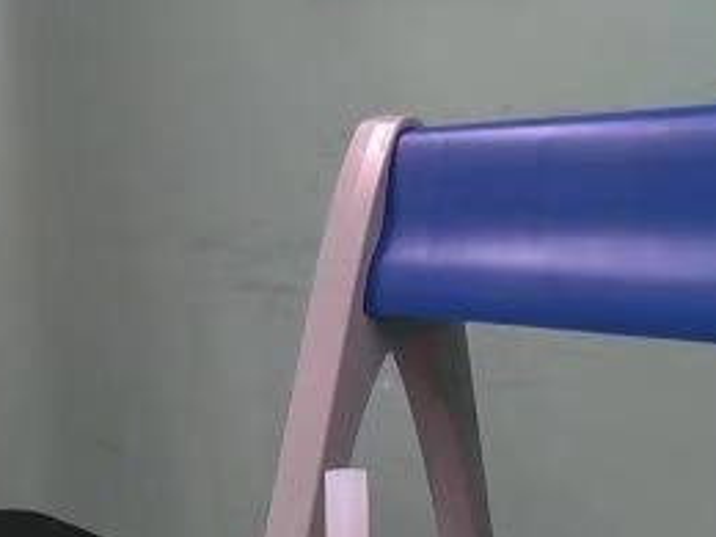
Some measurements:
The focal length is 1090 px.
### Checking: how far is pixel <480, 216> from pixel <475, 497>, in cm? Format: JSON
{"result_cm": 13.6}

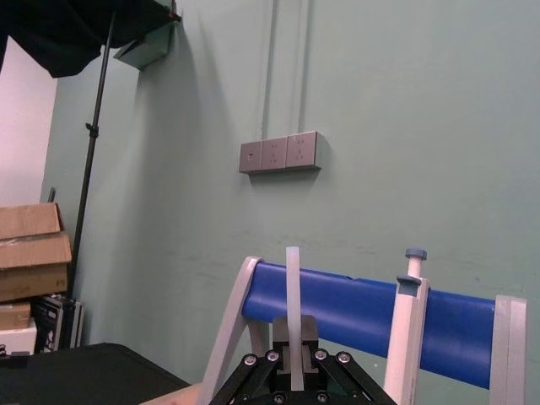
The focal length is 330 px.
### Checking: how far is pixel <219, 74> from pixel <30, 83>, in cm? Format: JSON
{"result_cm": 191.2}

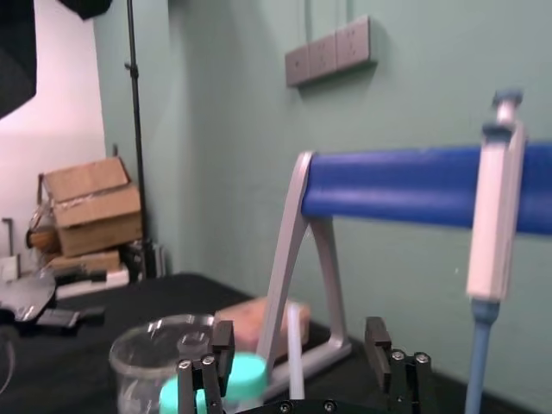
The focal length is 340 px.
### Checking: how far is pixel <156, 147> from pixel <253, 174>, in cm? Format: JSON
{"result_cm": 83.7}

